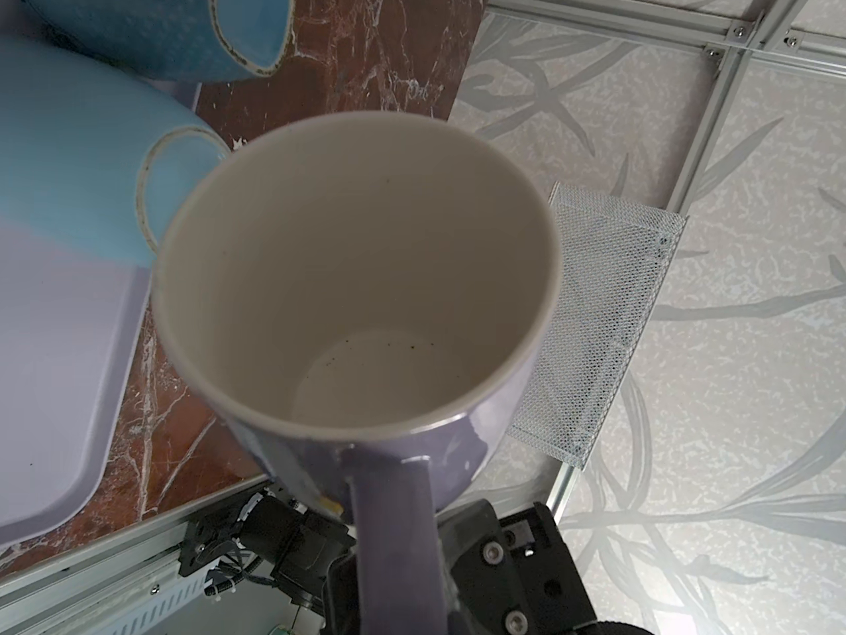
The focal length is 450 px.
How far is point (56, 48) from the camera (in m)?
0.195
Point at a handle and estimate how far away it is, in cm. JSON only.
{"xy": [391, 595], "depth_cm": 7.4}
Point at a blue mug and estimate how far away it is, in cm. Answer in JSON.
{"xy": [77, 151], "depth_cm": 17.3}
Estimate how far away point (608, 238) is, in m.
0.656
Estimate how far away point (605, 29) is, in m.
0.686
